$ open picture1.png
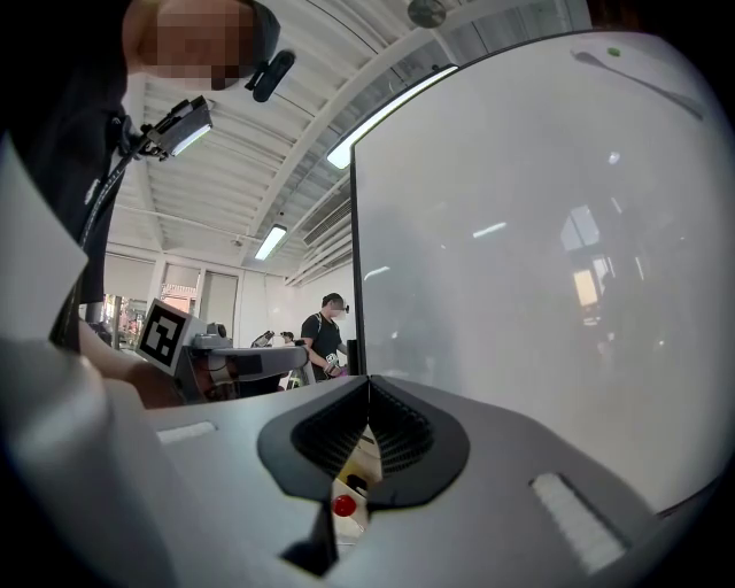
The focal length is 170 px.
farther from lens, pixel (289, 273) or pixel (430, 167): Pixel (289, 273).
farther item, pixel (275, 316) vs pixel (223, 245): Pixel (275, 316).
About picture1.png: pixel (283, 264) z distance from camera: 3.67 m.
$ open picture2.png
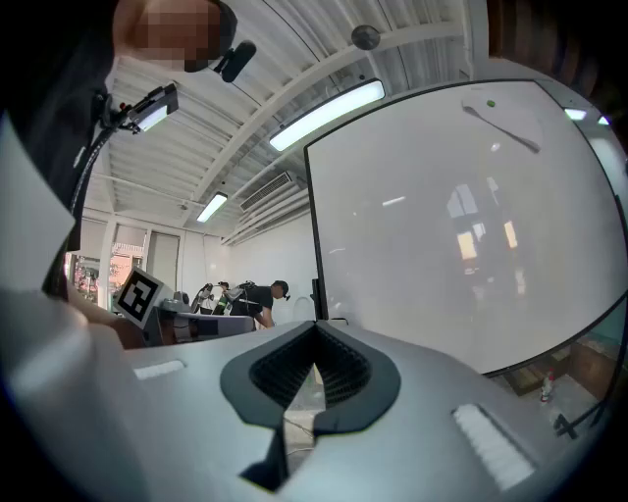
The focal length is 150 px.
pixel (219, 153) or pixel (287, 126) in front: Pixel (287, 126).
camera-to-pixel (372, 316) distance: 0.36 m.
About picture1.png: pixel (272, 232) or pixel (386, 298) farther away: Pixel (272, 232).
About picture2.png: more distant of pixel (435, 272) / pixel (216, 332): Pixel (435, 272).
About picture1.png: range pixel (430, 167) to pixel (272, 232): 2.45 m.
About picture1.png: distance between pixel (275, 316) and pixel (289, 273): 1.06 m.
